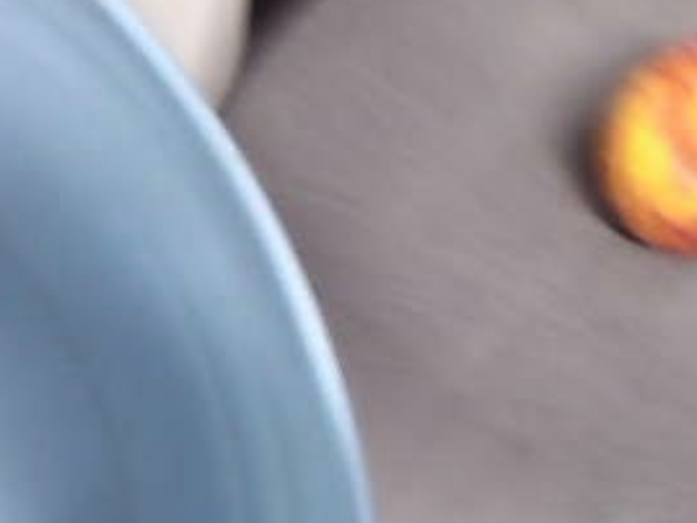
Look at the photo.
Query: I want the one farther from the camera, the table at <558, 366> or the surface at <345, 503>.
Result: table at <558, 366>
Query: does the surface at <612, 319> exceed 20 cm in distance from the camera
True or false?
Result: true
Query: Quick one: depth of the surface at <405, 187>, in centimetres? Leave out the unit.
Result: 43.9
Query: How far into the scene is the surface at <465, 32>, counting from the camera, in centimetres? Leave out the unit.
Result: 46.0
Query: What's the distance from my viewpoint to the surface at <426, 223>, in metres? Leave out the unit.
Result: 0.433
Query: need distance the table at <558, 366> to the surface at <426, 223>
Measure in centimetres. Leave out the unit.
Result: 7.2
